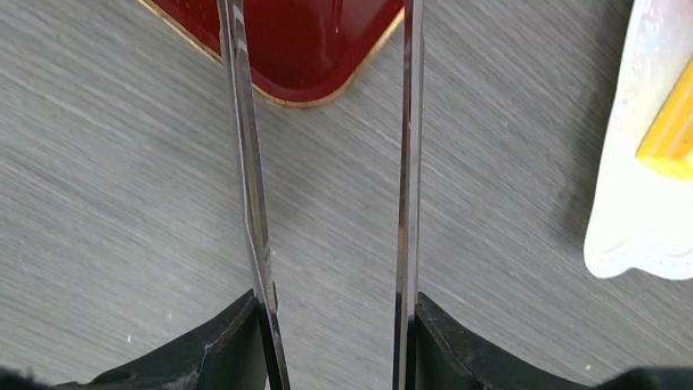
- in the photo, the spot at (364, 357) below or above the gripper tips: below
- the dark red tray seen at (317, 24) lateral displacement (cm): left: 1.1
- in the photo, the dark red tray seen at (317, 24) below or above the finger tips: above
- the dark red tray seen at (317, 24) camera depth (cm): 20.2
